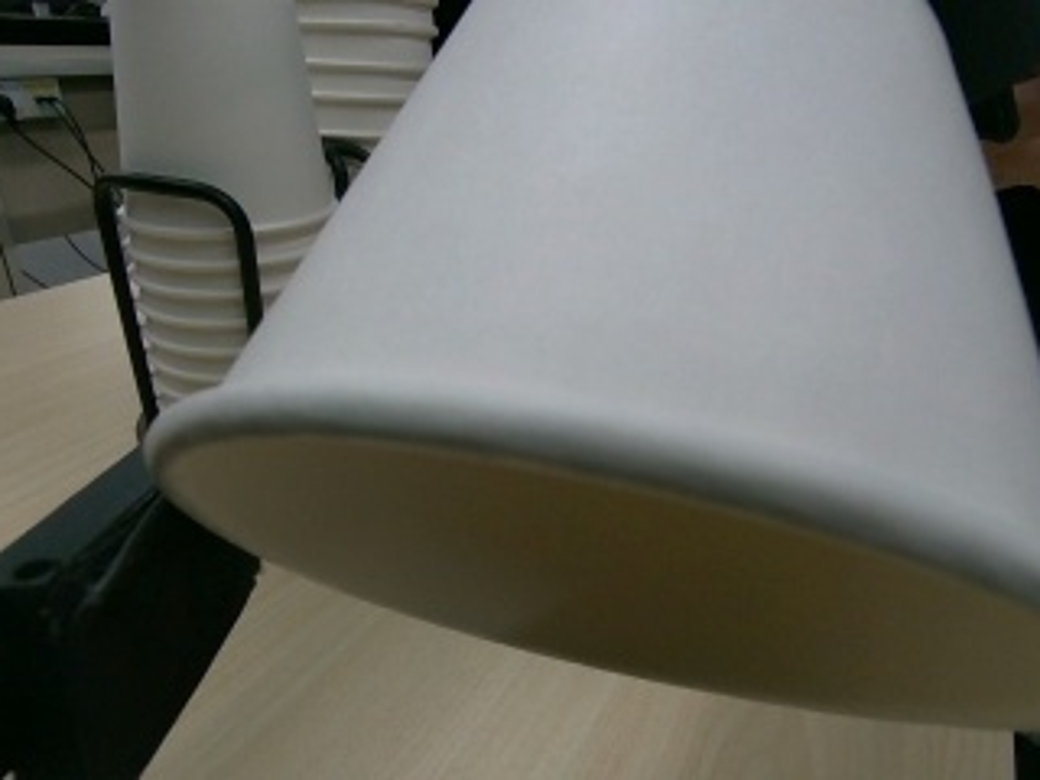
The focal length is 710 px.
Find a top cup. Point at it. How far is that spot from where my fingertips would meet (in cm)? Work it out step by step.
Where the fingertips would meet: pixel (575, 437), depth ≈ 11.4 cm
Top cup: pixel (212, 89), depth ≈ 24.7 cm
Forward = object depth − fingertip depth = 24.7 − 11.4 = 13.3 cm
Right of the fingertips ≈ -11.6 cm
Down from the fingertips ≈ -11.4 cm
Total distance = √(forward² + right² + down²) = √(13.3² + (-11.6)² + (-11.4)²) = 21.0 cm
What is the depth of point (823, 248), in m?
0.052
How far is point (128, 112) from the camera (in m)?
0.255
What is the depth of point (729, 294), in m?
0.048
